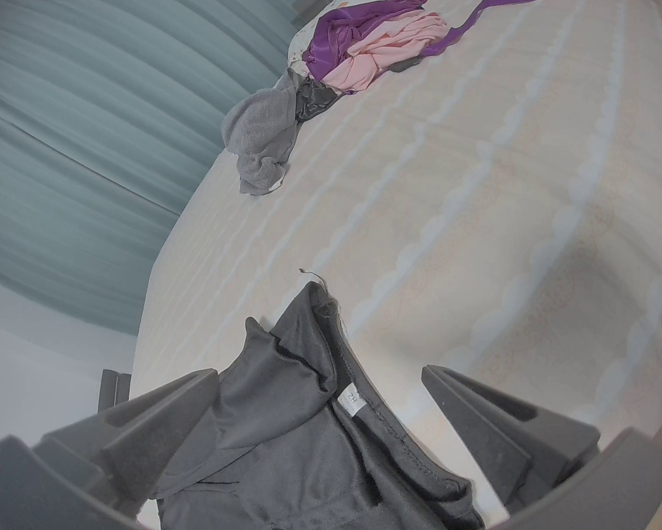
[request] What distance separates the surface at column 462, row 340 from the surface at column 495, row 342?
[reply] approximately 2.0 cm
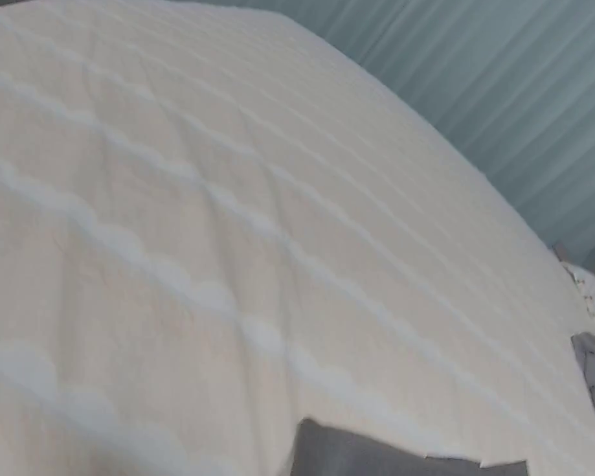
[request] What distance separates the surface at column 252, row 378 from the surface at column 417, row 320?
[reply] approximately 16.7 cm
